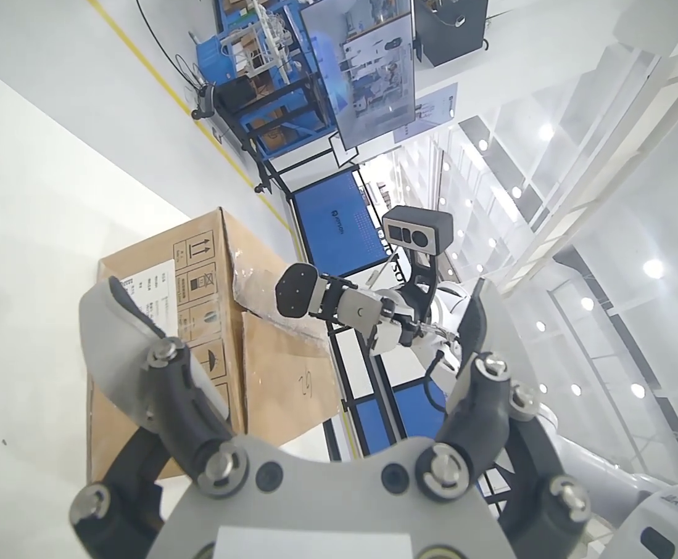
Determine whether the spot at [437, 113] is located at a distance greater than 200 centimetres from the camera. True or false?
True
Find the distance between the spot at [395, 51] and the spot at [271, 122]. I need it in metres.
1.263 metres
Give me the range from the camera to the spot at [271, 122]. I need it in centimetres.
276.8 centimetres
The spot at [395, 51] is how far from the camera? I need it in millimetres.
2302 millimetres
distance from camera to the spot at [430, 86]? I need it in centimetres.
320.0 centimetres
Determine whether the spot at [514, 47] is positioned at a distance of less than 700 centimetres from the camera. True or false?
True
